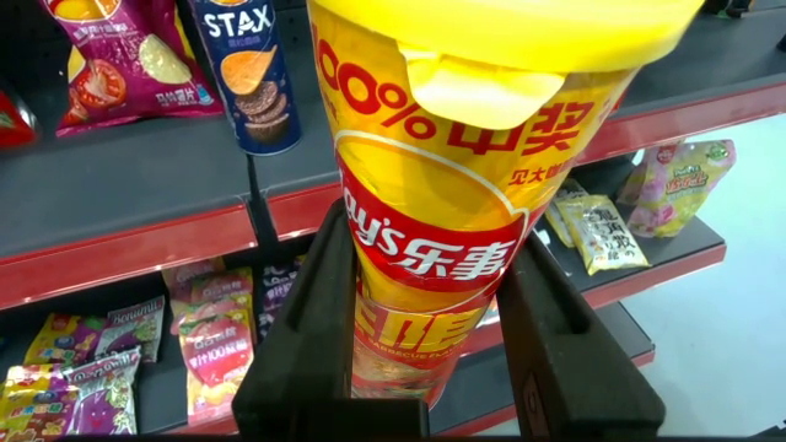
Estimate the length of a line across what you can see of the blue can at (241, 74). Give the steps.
True size ≈ 5.7 cm
Opposite edges: (218, 80), (283, 64)
Apparent size = √((283 − 218)² + (80 − 64)²) = 67 px
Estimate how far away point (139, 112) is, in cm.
42.8
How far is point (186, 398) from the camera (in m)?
0.644
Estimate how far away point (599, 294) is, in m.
0.774
